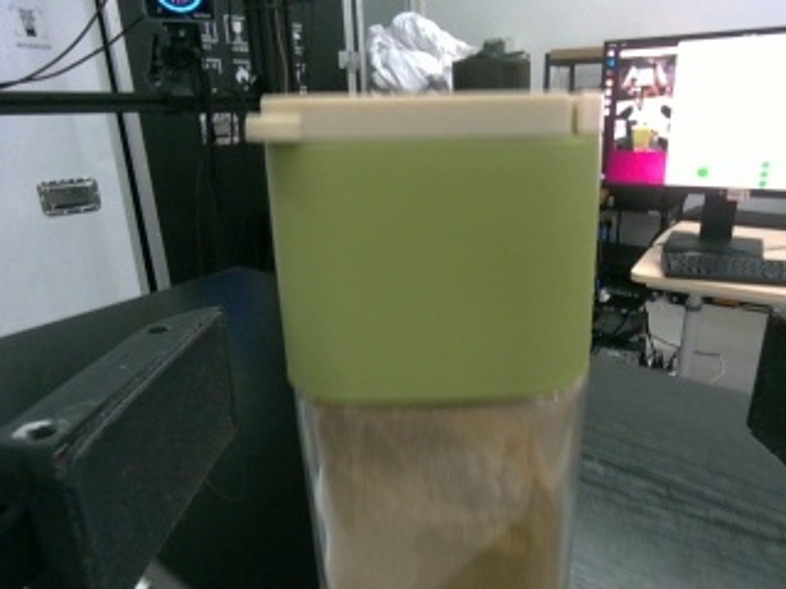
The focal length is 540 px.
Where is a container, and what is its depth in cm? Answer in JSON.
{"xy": [433, 305], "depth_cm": 8.8}
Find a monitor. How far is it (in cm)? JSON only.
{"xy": [770, 111], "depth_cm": 115.9}
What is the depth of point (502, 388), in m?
0.094
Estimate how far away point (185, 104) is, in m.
1.127
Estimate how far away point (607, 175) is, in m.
1.380
